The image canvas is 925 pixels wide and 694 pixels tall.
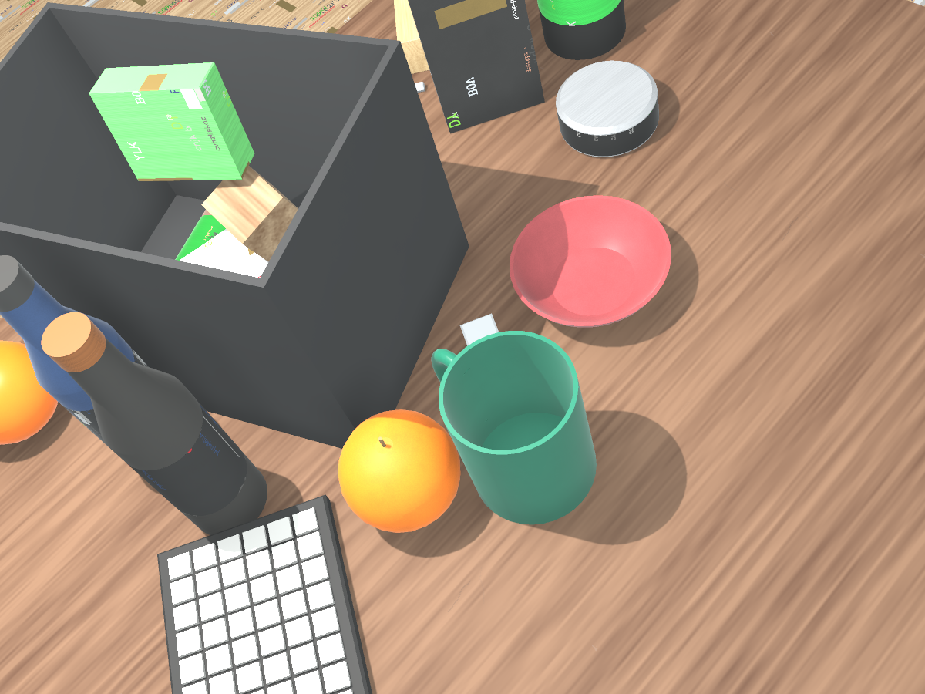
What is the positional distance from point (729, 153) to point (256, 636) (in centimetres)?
52.6

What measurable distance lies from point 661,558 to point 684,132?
0.376m

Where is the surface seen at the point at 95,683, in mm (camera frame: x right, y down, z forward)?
(-255, 234, 710)

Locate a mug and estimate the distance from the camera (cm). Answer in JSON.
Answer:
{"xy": [516, 412], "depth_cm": 74.2}

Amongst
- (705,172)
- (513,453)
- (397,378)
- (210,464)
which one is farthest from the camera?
(705,172)

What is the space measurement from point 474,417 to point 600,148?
0.912 ft

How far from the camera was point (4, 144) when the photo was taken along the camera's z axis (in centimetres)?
75.5

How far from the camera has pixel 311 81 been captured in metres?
0.725

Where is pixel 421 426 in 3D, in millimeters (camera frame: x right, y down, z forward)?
(-28, 53, 683)

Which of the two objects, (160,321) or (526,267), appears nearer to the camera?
(160,321)

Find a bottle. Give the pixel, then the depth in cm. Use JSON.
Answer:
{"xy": [159, 429], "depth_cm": 63.0}

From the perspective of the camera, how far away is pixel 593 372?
75.7 centimetres

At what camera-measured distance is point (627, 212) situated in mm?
795

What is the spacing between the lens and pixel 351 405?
27.87 inches

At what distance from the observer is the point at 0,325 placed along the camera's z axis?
0.910 meters

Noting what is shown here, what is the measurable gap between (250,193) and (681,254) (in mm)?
331

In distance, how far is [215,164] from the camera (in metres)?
0.709

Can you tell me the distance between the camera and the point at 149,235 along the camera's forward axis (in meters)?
0.923

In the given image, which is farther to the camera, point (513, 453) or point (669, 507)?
point (669, 507)
